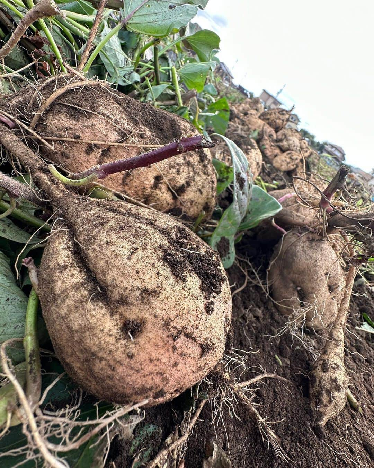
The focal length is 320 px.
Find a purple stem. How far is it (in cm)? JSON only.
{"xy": [148, 157], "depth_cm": 20.8}
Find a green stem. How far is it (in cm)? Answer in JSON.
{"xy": [33, 350], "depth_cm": 17.5}
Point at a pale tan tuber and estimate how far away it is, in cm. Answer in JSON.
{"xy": [306, 279], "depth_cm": 30.7}
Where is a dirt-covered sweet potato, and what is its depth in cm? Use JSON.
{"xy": [132, 301], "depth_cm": 18.2}
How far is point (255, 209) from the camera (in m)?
0.310
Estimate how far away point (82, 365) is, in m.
0.172
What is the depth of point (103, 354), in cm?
17.1
